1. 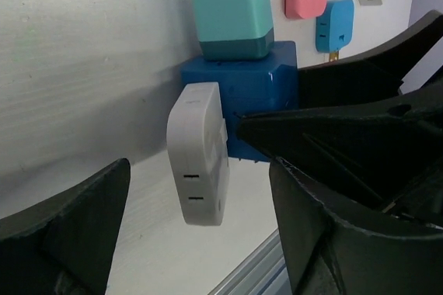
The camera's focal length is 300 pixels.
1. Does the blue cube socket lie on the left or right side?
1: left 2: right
2
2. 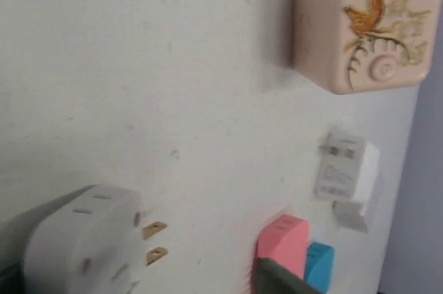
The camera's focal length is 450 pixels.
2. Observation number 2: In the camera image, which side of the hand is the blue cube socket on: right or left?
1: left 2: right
2
